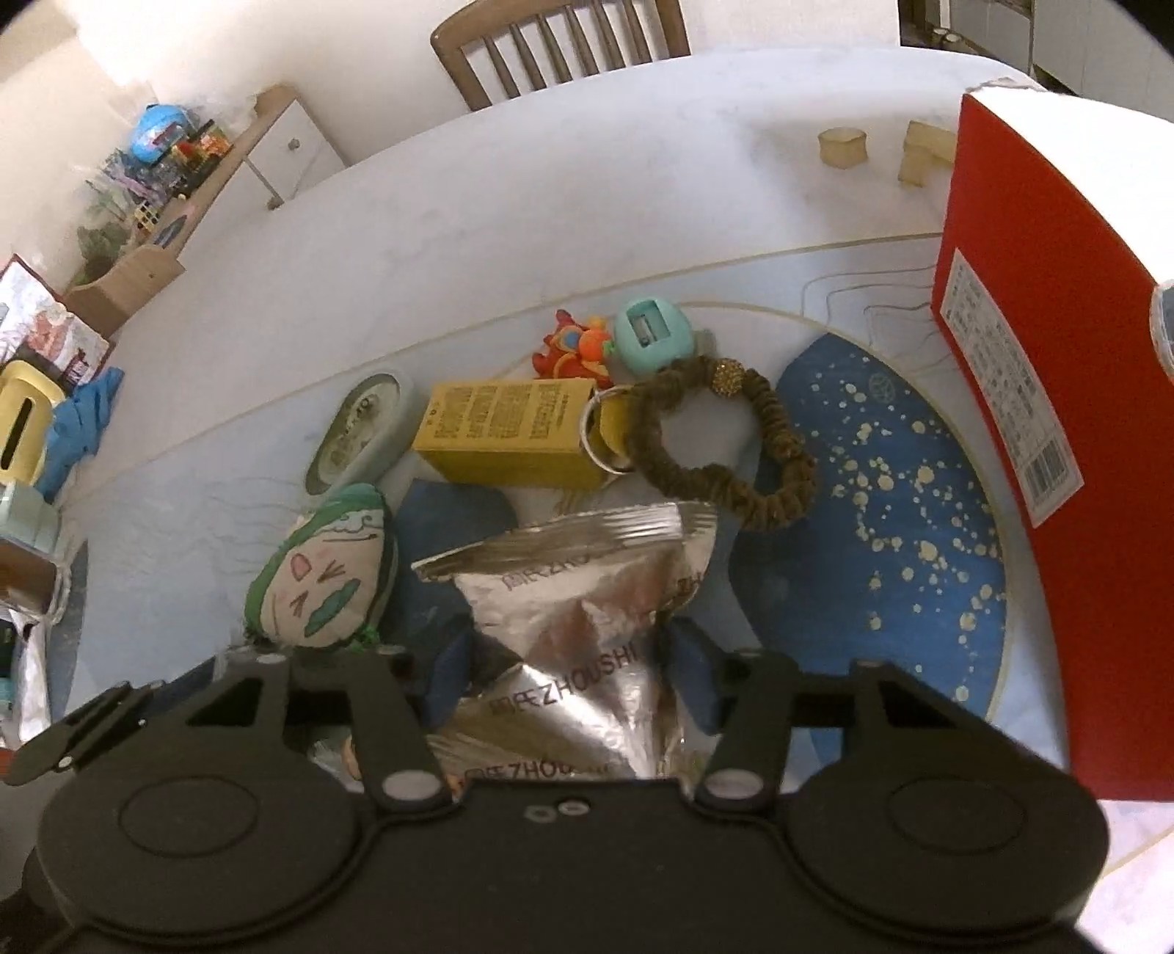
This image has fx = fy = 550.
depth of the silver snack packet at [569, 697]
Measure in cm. 13.0 centimetres
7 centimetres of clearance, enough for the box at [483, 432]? Yes
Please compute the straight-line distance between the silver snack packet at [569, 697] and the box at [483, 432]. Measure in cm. 10.6 centimetres
